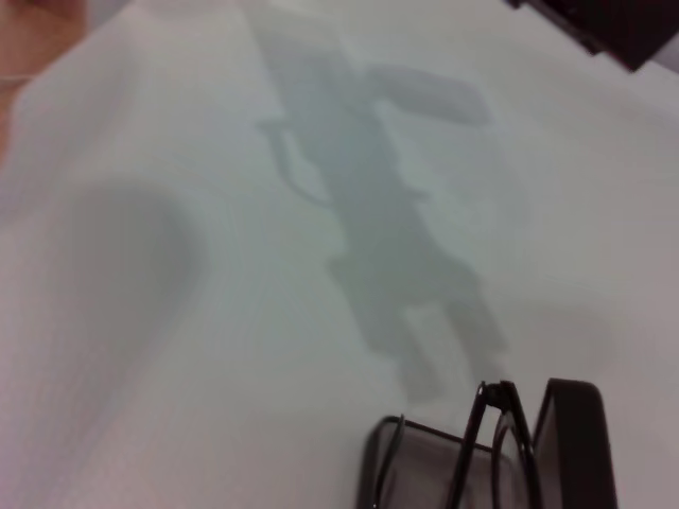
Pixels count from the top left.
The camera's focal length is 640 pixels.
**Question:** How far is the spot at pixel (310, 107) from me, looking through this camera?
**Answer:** Around 447mm.

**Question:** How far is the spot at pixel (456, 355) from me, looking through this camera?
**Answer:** Around 357mm.

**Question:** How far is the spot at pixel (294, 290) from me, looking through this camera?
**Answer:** Around 354mm.

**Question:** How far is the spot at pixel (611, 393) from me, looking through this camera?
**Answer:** Around 380mm.

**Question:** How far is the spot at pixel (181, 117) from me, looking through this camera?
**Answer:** Around 420mm.

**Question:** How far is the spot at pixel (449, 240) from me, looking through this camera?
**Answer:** Around 409mm.

